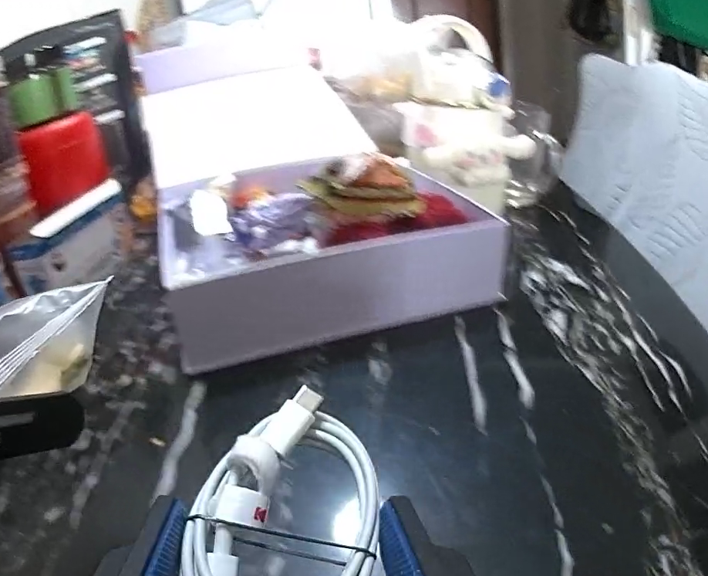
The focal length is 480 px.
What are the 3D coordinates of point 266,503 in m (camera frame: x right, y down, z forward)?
(-0.022, 0.055, 0.112)

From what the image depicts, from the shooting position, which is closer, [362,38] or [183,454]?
[183,454]

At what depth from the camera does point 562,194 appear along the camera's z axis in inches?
21.68

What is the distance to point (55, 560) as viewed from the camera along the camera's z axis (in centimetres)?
15.4

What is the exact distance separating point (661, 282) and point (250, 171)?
396 millimetres

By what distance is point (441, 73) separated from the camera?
1.250 feet

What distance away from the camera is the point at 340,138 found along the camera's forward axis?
493mm

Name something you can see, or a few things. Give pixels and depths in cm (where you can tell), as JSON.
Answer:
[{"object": "open lilac box", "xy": [340, 298], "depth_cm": 28.4}, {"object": "bag", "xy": [24, 352], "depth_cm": 12.4}, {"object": "coiled white cable", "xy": [286, 541]}]

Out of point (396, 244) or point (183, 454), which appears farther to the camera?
point (396, 244)

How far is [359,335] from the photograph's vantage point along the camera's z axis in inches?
11.74

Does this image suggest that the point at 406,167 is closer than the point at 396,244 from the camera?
No

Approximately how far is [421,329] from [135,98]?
0.448 m

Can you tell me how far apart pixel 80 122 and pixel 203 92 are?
0.191 metres

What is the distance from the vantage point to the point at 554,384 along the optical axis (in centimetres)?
25.2

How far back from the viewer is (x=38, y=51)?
337mm

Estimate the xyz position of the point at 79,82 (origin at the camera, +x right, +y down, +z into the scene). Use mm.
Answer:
(-305, -261, 457)

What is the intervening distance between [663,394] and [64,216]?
448 millimetres

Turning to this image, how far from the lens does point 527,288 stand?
1.135 feet
